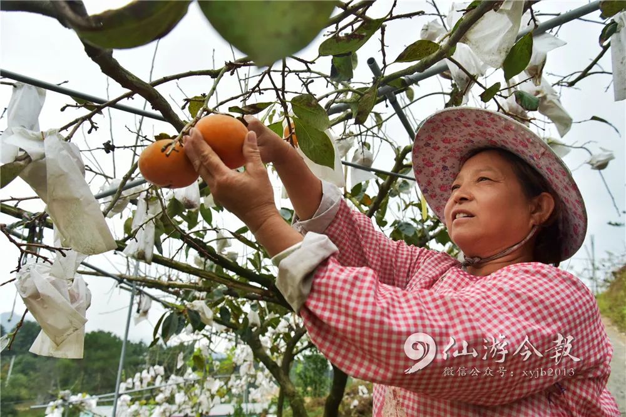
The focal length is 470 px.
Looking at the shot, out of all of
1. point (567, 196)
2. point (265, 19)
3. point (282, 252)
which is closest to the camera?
point (265, 19)

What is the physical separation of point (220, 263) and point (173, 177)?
73cm

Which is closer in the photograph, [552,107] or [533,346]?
[533,346]

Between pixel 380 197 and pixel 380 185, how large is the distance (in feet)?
0.29

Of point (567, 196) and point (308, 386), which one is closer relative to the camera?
point (567, 196)

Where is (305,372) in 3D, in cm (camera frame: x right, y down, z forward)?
(-8, 181, 514)

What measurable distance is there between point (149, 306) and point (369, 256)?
1545 mm

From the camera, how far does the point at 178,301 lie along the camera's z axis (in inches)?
90.9

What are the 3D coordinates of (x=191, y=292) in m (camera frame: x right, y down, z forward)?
(-0.42, 0.30, 1.64)

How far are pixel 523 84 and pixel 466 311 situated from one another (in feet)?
2.47

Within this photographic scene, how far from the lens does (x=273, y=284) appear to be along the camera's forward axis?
4.47 feet

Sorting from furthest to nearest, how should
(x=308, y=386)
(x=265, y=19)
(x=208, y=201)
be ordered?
(x=308, y=386) > (x=208, y=201) > (x=265, y=19)

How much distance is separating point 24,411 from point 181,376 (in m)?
1.51

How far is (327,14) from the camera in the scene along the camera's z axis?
0.74ft

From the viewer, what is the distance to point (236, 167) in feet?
1.98

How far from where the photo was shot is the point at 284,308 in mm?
1697

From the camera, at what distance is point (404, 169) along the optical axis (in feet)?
5.22

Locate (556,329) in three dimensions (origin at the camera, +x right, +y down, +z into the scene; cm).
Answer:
(31, 15, 59)

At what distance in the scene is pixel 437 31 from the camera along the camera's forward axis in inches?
42.9

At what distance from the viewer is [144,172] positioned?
55 centimetres

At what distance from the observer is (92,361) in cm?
786

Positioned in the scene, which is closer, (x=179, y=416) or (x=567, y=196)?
(x=567, y=196)

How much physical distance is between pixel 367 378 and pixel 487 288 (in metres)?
0.21
